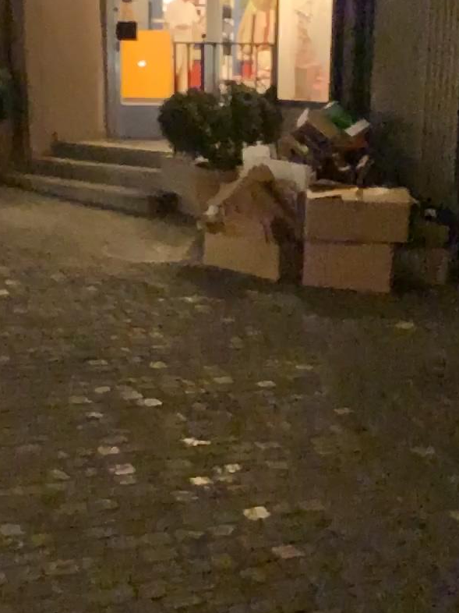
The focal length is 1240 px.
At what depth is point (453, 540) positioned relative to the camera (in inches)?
140

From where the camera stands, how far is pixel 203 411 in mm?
4664

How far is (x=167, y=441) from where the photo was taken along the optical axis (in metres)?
4.31

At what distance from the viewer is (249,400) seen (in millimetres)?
4839

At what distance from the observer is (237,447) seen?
4.29m
